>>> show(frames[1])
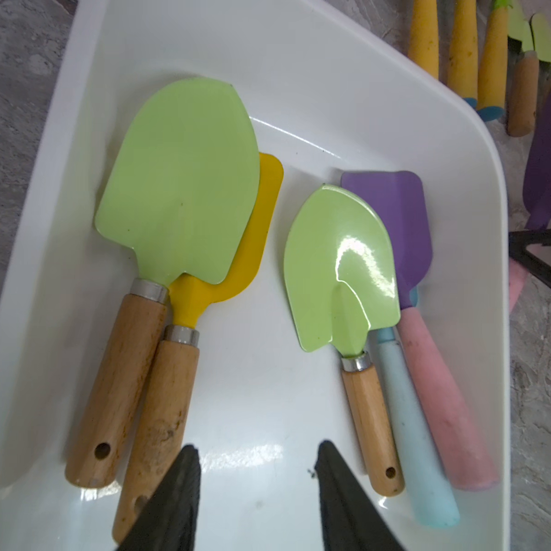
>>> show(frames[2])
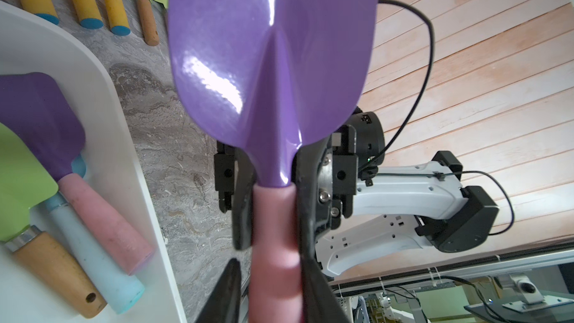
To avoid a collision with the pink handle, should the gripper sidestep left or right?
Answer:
Right
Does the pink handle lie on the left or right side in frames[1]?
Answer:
Right
